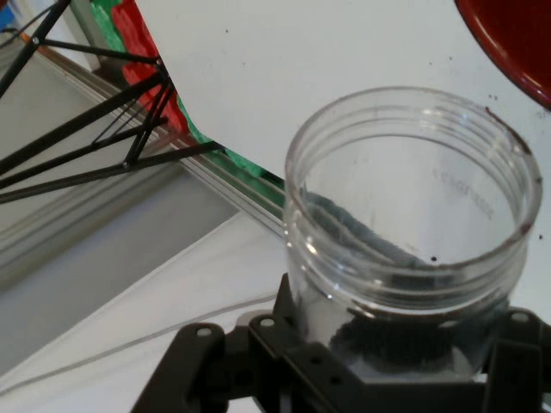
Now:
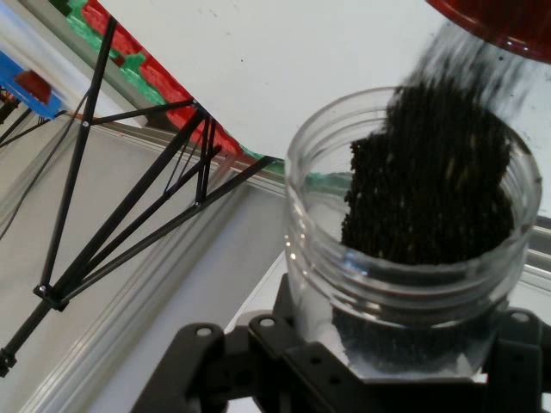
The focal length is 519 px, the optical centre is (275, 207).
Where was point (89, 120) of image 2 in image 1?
[40, 39]
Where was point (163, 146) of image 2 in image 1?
[103, 98]
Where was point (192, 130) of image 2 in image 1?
[142, 92]
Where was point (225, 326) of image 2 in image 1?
[110, 298]
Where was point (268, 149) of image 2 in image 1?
[217, 134]
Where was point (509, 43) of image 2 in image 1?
[523, 80]
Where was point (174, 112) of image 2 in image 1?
[131, 67]
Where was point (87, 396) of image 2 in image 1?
out of view
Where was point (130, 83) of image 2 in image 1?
[95, 22]
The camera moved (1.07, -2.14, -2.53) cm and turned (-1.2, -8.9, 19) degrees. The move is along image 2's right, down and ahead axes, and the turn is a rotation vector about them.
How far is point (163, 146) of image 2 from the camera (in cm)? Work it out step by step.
In image 1: (103, 98)
Lens distortion: small
Corrected for the turn = (103, 98) rotated by (1.2, 8.9, -19) degrees = (161, 138)
Disparity in y = 138 - 146 = -8 px, too small to triangulate
Depth by eye ≈ 158.8 cm
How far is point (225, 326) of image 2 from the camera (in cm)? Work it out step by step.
In image 1: (110, 298)
Lens distortion: small
Corrected for the turn = (110, 298) rotated by (1.2, 8.9, -19) degrees = (229, 318)
Disparity in y = 318 - 326 = -8 px, too small to triangulate
Depth by eye ≈ 96.4 cm
